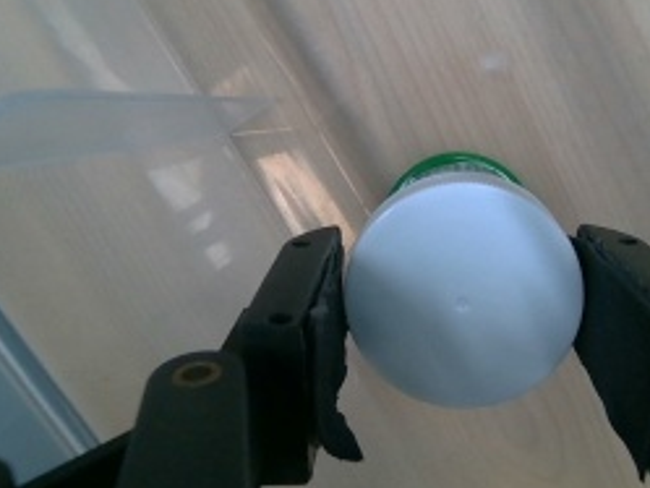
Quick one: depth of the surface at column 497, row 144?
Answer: 13.9 cm
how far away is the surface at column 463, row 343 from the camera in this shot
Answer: 7.7 cm
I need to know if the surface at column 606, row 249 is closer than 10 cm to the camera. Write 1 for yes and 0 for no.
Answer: 1
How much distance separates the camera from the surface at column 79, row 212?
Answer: 16.8 cm
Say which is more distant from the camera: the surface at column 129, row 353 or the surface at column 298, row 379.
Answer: The surface at column 129, row 353
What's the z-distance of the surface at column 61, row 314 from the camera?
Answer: 17.7 cm
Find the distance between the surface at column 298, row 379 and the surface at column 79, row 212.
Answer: 11.9 cm
